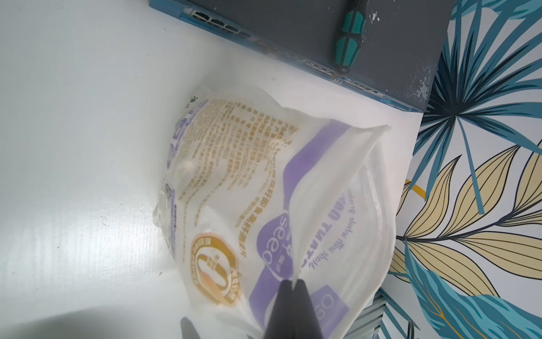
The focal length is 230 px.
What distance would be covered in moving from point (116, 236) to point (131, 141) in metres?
0.09

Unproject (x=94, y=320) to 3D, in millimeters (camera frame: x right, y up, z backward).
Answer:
(-181, -146, -263)

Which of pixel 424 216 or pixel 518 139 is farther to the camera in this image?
pixel 424 216

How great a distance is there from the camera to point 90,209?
235 mm

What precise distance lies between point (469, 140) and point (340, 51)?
1.282 ft

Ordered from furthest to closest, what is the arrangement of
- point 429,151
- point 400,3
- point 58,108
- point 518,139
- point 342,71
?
point 429,151 → point 518,139 → point 400,3 → point 342,71 → point 58,108

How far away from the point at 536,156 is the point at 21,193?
26.79 inches

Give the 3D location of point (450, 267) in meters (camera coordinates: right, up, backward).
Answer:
(0.385, -0.195, -0.466)

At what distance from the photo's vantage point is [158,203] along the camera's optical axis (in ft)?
0.85

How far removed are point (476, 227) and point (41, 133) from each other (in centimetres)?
65.2

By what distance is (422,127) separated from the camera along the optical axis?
0.53 metres

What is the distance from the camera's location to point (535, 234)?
0.35 m

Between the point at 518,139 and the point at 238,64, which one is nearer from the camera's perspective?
the point at 238,64

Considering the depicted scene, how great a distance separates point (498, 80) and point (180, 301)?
2.119 feet

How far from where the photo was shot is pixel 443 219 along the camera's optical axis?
479 millimetres

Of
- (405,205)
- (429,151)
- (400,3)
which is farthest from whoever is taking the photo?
(405,205)

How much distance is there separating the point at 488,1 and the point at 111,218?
2.386 ft

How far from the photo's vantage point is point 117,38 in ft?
0.69

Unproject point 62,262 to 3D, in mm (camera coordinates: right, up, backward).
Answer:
(-192, -80, -236)

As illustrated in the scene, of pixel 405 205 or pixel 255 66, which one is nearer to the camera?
pixel 255 66

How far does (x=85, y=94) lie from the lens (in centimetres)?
21.0

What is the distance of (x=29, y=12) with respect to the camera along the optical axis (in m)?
0.18

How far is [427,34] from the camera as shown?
0.35m
